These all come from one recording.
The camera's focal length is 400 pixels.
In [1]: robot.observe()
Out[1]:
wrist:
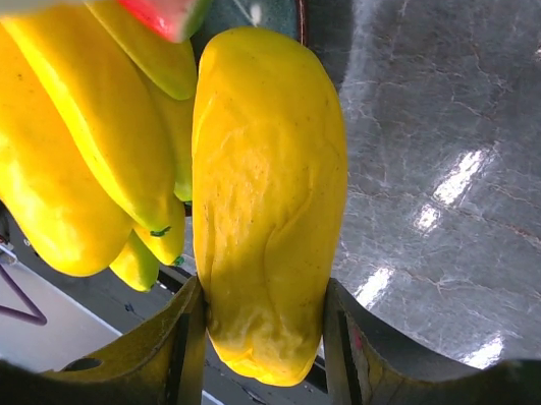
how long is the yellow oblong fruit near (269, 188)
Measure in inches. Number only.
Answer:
4.4
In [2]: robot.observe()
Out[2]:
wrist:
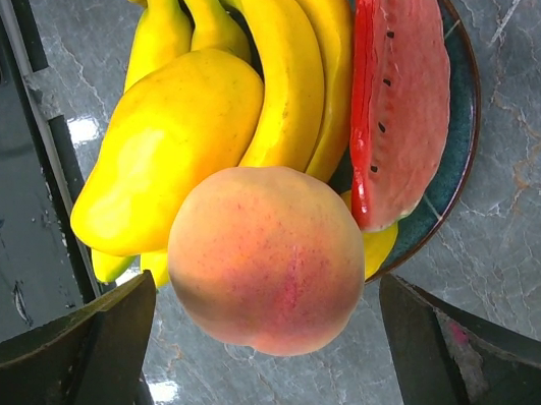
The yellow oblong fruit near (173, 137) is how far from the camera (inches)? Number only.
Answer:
6.9
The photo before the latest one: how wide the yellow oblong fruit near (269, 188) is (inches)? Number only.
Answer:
1.8
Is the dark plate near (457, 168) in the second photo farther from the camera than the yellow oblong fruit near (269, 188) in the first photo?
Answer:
yes
